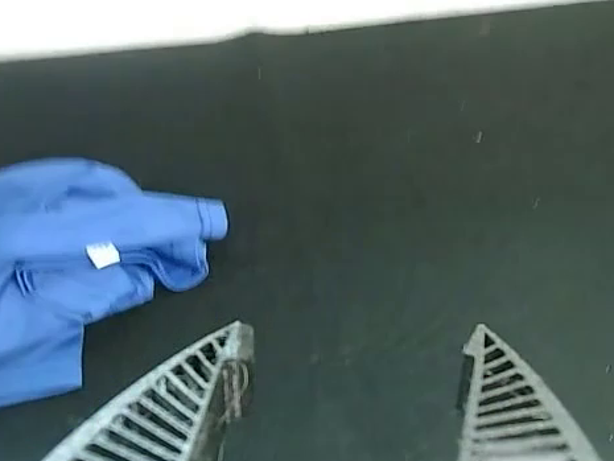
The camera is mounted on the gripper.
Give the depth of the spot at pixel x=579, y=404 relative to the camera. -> 34.3 cm
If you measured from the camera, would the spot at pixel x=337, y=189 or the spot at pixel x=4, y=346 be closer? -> the spot at pixel x=4, y=346
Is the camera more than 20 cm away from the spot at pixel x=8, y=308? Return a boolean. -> true
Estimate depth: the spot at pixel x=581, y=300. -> 38.1 cm
